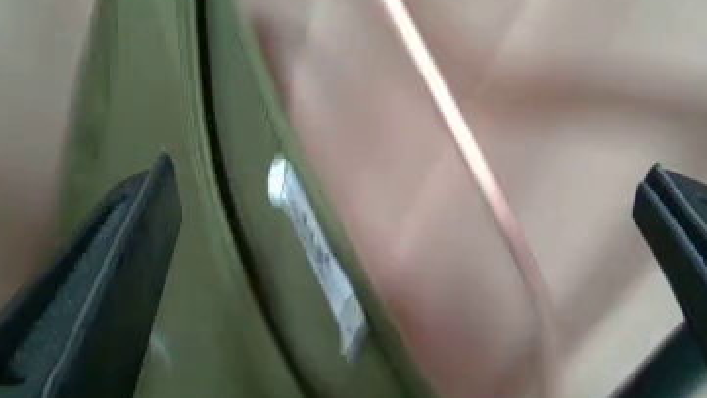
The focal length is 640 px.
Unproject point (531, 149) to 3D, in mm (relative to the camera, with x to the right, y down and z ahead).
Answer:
(111, -30, 392)

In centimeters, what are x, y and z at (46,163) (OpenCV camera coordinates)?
(-21.4, -2.4, 44.9)

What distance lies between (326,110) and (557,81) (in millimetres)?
137

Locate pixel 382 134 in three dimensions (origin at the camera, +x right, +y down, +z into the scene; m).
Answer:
(0.019, -0.040, 0.398)

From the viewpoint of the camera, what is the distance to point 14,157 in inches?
17.60

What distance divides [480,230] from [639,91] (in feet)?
0.433

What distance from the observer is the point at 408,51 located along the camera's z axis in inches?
14.33

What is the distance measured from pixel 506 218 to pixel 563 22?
0.134 metres

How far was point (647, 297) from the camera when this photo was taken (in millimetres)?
444

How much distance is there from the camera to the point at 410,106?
0.384 metres

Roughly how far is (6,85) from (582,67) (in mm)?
353

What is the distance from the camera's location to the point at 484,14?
346 millimetres

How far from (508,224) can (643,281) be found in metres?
0.108

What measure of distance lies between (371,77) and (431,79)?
0.035 meters

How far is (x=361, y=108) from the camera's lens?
1.276 feet

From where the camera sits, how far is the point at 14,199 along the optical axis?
1.547 ft

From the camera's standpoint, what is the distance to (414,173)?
411 millimetres

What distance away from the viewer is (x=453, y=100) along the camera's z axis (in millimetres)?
379
